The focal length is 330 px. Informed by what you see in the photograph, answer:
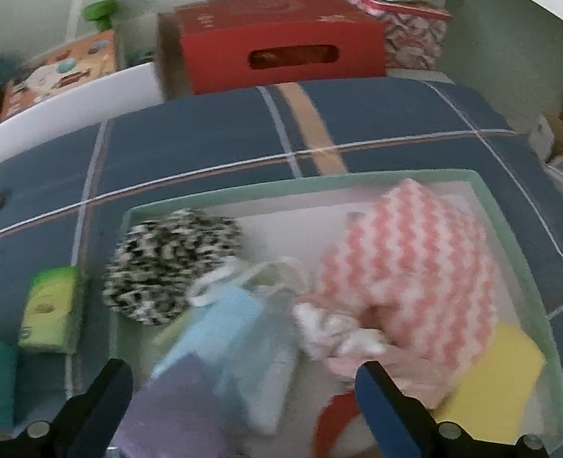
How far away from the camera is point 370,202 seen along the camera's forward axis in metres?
0.260

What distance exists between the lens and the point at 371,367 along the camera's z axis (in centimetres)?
9.8

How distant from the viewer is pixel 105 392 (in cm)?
7.3

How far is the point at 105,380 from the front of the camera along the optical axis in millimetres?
78

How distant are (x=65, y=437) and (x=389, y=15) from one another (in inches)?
26.79

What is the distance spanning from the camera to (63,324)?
0.177 meters

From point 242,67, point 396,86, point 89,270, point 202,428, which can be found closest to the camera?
point 202,428

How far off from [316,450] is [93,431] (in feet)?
0.403

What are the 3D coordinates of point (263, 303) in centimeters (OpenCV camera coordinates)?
(-0.9, 3.9, 17.0)

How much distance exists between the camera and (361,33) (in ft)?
1.507

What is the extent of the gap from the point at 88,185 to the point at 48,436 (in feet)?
0.939

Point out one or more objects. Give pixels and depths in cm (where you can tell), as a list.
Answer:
- red ring [346,446]
- pink zigzag cloth [420,272]: 18.1 cm
- green packet [50,309]: 18.2 cm
- leopard scrunchie [166,261]: 19.5 cm
- blue pouch [235,340]: 15.7 cm
- pale green tray [510,241]: 21.5 cm

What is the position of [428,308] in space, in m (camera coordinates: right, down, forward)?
(0.082, 0.040, 0.162)

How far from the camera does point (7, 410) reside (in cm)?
14.7

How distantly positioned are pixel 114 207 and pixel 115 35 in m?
0.391

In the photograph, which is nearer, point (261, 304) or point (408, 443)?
point (408, 443)

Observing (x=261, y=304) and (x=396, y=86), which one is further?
(x=396, y=86)

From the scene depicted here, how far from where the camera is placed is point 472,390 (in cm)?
14.7
